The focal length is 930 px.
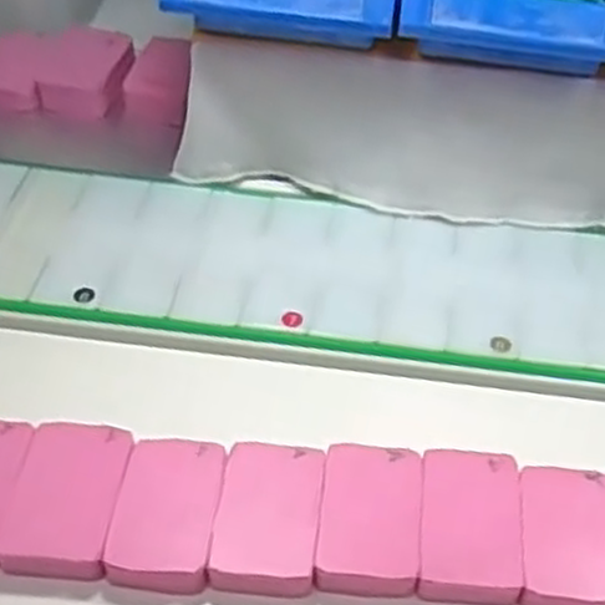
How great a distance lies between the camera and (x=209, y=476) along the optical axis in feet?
1.42

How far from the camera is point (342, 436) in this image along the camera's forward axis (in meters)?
0.45

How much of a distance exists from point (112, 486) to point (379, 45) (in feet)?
0.94

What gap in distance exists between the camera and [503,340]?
19.87 inches

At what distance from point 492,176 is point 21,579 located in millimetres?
347

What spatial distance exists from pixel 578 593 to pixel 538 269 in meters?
0.21

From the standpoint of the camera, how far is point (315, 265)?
21.42 inches

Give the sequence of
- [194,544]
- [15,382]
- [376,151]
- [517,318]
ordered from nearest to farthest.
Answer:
1. [194,544]
2. [15,382]
3. [517,318]
4. [376,151]

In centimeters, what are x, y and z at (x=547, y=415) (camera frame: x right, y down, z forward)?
(12.4, 5.7, 46.4)

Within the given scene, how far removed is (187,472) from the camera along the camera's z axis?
1.424ft

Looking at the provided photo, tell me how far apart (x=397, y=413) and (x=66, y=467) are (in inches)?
6.26

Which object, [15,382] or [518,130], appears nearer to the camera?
[15,382]

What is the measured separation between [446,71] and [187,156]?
0.17m

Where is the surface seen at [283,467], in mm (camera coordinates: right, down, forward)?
(-9, 77, 435)

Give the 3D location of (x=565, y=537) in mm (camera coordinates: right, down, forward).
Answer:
(120, 106, 410)

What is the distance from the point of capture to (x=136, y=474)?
0.43 meters

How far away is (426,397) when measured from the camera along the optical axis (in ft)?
1.54

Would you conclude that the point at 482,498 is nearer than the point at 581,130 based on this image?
Yes

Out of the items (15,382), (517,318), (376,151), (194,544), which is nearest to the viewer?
(194,544)

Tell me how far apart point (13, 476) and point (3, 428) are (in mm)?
28

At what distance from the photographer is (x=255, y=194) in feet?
1.94

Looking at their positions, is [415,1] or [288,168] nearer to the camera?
[415,1]

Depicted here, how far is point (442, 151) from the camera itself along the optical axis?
1.841 ft
